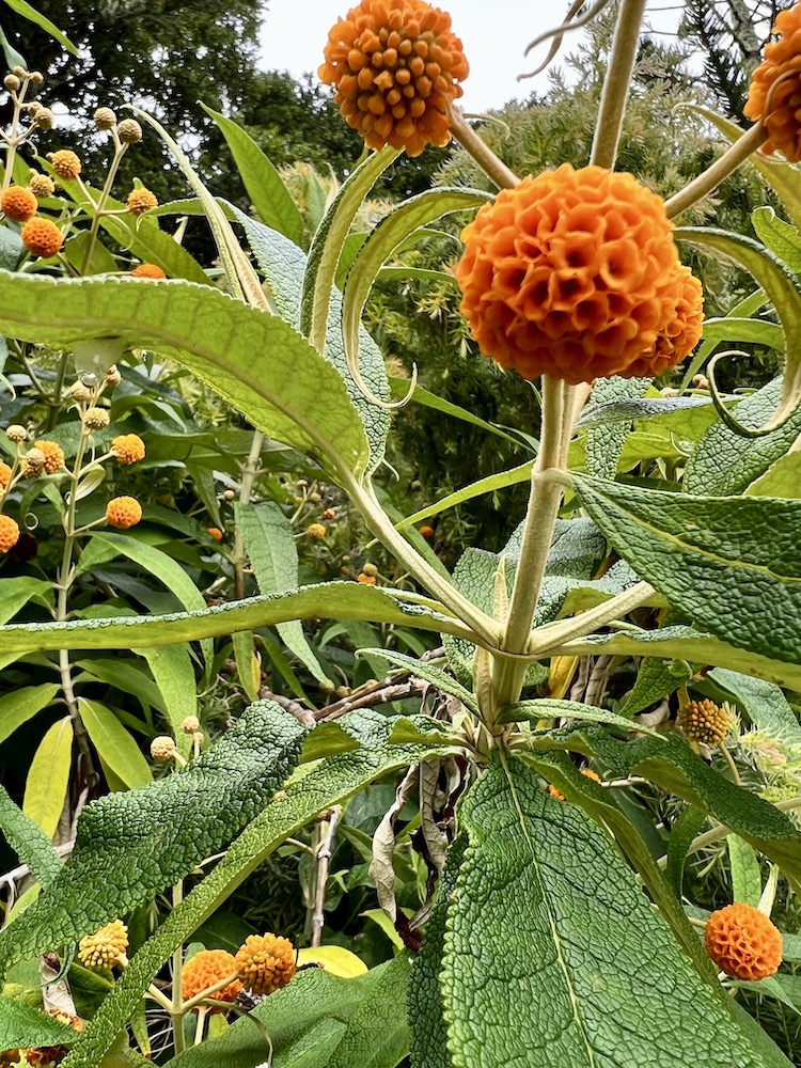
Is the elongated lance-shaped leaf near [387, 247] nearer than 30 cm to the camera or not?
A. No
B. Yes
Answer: B
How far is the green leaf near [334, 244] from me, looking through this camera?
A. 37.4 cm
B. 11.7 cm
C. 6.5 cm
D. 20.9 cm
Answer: B
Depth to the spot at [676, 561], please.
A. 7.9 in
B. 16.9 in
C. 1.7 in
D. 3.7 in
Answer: D
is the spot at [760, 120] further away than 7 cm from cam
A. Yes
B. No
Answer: A
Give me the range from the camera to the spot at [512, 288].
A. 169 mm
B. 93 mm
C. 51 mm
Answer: B
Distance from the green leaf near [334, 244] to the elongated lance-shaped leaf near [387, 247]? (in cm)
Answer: 0.8 cm.
